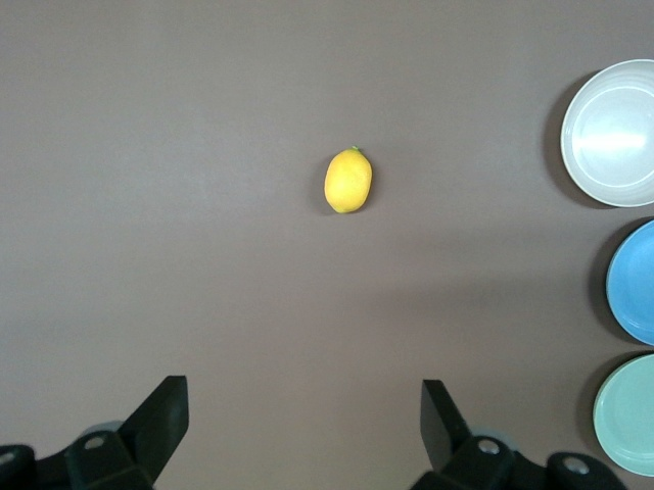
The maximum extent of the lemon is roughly 92 millimetres.
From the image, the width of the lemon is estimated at 59 millimetres.
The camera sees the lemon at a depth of 522 millimetres.
